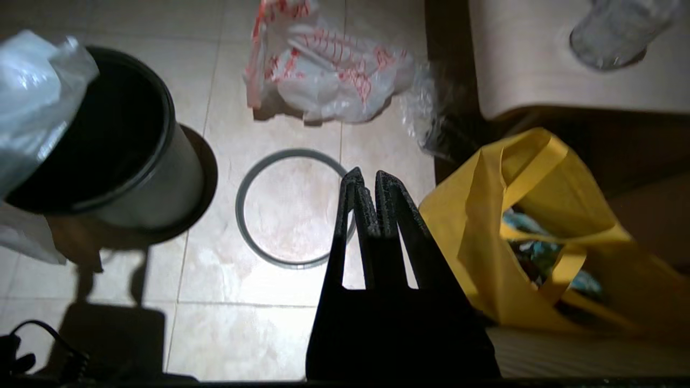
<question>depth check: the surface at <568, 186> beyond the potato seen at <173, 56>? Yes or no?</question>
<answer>I can't find the potato in this picture.</answer>
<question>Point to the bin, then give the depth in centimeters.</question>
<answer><107, 130>, 63 cm</answer>
